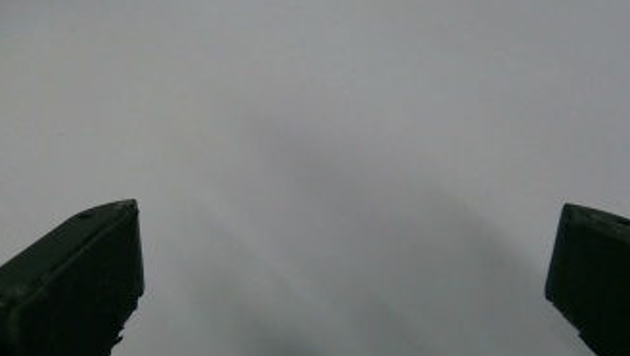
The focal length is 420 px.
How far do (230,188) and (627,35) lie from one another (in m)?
0.204

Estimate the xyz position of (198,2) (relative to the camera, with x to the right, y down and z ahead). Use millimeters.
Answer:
(-64, -96, 227)

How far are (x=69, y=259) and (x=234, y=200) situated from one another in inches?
3.64

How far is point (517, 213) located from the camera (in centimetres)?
15.2

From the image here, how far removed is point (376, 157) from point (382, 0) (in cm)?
10.6

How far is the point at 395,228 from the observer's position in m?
0.149

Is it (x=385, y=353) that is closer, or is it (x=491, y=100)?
(x=385, y=353)

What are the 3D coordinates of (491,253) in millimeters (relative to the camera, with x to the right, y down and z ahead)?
(60, 26, 144)

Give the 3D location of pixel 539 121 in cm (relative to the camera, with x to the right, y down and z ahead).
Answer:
(9.4, -2.4, 17.6)

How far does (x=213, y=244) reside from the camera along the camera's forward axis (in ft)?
0.481

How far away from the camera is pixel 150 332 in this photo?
0.130 m

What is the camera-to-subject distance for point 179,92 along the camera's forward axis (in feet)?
0.620

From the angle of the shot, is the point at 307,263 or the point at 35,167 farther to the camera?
the point at 35,167

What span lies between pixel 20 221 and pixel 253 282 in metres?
0.093

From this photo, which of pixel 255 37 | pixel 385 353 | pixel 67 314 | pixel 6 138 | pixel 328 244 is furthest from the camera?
pixel 255 37

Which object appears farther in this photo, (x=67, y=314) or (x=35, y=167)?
(x=35, y=167)

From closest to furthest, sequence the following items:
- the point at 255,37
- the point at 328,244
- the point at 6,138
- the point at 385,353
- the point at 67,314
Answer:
1. the point at 67,314
2. the point at 385,353
3. the point at 328,244
4. the point at 6,138
5. the point at 255,37

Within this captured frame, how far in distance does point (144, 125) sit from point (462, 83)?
142mm

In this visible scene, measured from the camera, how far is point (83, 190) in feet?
0.523

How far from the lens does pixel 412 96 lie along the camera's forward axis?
18.5cm

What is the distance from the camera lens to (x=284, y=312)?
0.435 ft

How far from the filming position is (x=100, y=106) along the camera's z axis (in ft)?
0.607

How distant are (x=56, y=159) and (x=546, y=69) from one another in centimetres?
21.9
